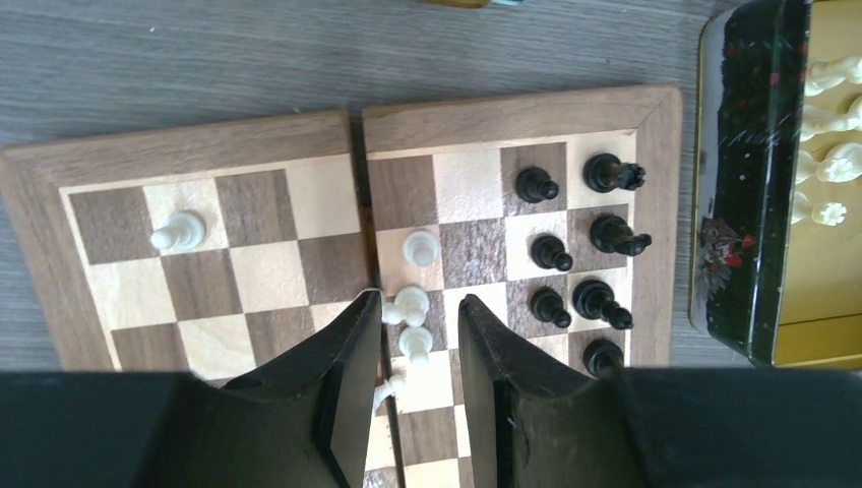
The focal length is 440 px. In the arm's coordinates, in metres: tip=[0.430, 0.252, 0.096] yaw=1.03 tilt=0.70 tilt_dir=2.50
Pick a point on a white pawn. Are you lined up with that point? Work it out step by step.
White pawn: at (181, 236)
Going straight down, the gripper lands at: (409, 269)
Offset right in the picture ~ -0.092 m
Offset up in the picture ~ 0.018 m
Picture right, in the arm's axes = (cos(yaw), sin(yaw)) = (cos(1.03), sin(1.03)) = (0.515, 0.857)
Picture up, in the arm's axes = (-sin(yaw), cos(yaw)) = (-0.857, 0.515)
Move = offset right * picture right + offset up * picture up = -0.092 * (0.515, 0.857) + 0.018 * (-0.857, 0.515) = (-0.063, -0.070) m
Target = tip + move = (0.430, 0.252) + (-0.063, -0.070) = (0.367, 0.182) m
Distance to move = sqrt((-0.063)**2 + (-0.070)**2) = 0.094 m
Lined up (within 0.02 m)? 0.094 >= 0.02, so no
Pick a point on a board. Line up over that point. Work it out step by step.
Board: at (201, 310)
Going straight down, the gripper lands at: (409, 269)
Offset right in the picture ~ -0.093 m
Offset up in the picture ~ -0.018 m
Picture right, in the arm's axes = (cos(yaw), sin(yaw)) = (cos(1.03), sin(1.03)) = (0.515, 0.857)
Picture up, in the arm's axes = (-sin(yaw), cos(yaw)) = (-0.857, 0.515)
Move = offset right * picture right + offset up * picture up = -0.093 * (0.515, 0.857) + (-0.018) * (-0.857, 0.515) = (-0.032, -0.089) m
Target = tip + move = (0.430, 0.252) + (-0.032, -0.089) = (0.398, 0.163) m
Distance to move = sqrt((-0.032)**2 + (-0.089)**2) = 0.095 m
Lined up before moving (within 0.02 m)? 0.095 >= 0.02, so no
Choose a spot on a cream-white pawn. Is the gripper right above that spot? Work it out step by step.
Cream-white pawn: at (827, 212)
Going straight down, the gripper lands at: (409, 269)
Offset right in the picture ~ 0.200 m
Offset up in the picture ~ 0.024 m
Picture right, in the arm's axes = (cos(yaw), sin(yaw)) = (cos(1.03), sin(1.03)) = (0.515, 0.857)
Picture up, in the arm's axes = (-sin(yaw), cos(yaw)) = (-0.857, 0.515)
Move = offset right * picture right + offset up * picture up = 0.200 * (0.515, 0.857) + 0.024 * (-0.857, 0.515) = (0.082, 0.184) m
Target = tip + move = (0.430, 0.252) + (0.082, 0.184) = (0.512, 0.436) m
Distance to move = sqrt(0.082**2 + 0.184**2) = 0.201 m
Lined up (within 0.02 m)? 0.201 >= 0.02, so no
